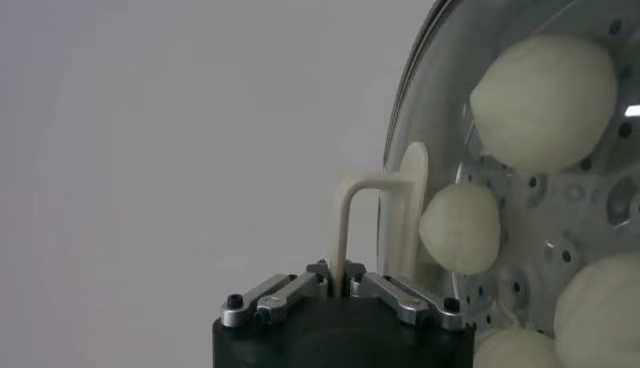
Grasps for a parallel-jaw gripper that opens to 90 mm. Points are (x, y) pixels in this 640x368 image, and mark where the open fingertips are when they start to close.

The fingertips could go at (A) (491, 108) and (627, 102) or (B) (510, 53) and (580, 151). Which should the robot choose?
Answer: A

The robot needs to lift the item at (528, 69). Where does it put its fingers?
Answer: [[516, 178], [569, 21]]

